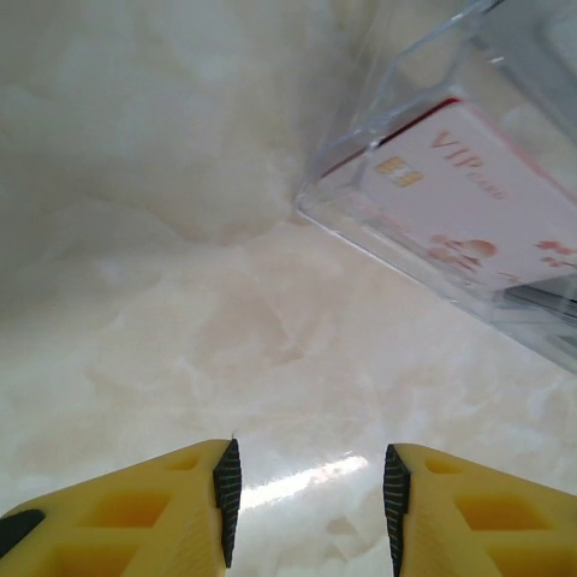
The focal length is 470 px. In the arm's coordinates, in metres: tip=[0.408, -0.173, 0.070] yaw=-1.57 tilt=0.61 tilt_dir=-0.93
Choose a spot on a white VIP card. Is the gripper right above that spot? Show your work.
White VIP card: pixel (457, 192)
Where the gripper would land: (218, 385)
Gap right in the picture ≈ 0.059 m
Gap up in the picture ≈ 0.058 m
Picture right, in the arm's axes = (cos(yaw), sin(yaw)) = (cos(-1.57), sin(-1.57)) = (0.001, -1.000)
Picture up, in the arm's axes = (-sin(yaw), cos(yaw)) = (1.000, 0.001)
Move = gap right · picture right + gap up · picture up = 0.059 · (0.001, -1.000) + 0.058 · (1.000, 0.001) = (0.058, -0.059) m
New position = tip + move = (0.408, -0.173) + (0.058, -0.059) = (0.466, -0.232) m
Distance to move = √(0.058² + (-0.059)²) = 0.083 m
Lined up (within 0.02 m)? 0.083 ≥ 0.02, so no
